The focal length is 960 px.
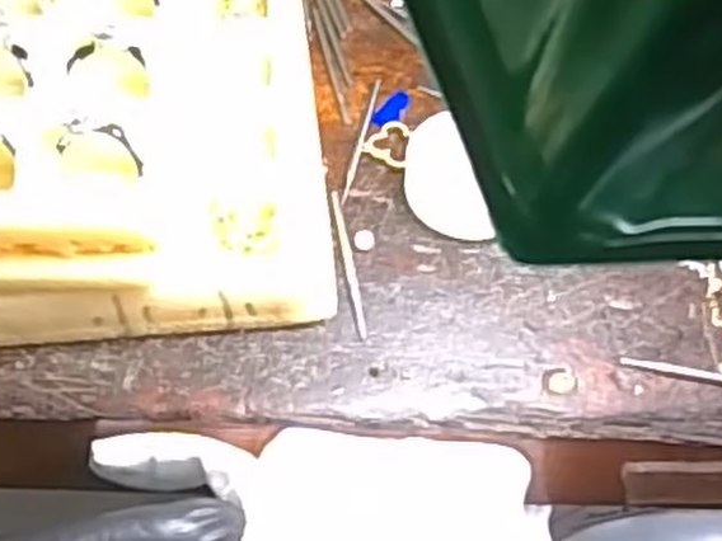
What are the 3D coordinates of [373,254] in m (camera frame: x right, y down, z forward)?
(0.003, -0.004, 0.232)

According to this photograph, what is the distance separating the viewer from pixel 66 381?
21.1 cm

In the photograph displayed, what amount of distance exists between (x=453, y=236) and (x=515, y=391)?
4.3cm

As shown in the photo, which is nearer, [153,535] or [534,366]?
[153,535]

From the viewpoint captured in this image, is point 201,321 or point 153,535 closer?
point 153,535

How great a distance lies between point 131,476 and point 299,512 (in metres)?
0.039

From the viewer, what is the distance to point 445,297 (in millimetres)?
226

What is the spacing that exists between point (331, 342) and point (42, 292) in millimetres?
63

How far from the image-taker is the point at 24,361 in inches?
8.42

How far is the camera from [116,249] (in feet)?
0.659

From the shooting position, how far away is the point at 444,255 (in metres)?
0.233

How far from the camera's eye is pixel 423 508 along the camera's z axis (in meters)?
0.216

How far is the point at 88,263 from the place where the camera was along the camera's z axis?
201 mm

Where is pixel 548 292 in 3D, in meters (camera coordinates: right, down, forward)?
(0.044, 0.005, 0.227)

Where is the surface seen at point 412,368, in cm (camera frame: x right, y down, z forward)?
(1.2, 2.2, 21.6)

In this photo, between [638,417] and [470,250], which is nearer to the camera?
[638,417]

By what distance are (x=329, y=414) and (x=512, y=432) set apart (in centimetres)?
4.0

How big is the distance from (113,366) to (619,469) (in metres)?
0.118

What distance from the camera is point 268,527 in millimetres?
204

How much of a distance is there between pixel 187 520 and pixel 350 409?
4.1 cm

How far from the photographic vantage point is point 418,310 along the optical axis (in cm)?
22.4
